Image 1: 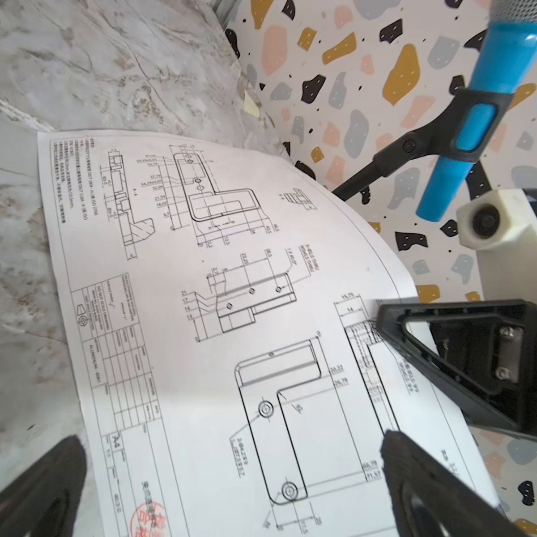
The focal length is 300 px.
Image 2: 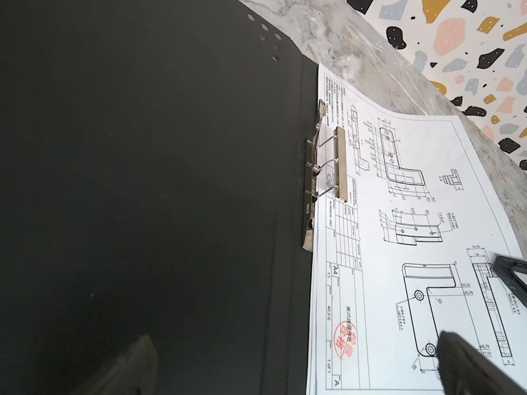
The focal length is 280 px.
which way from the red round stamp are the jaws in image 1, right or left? right
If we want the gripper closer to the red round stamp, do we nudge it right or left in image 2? right
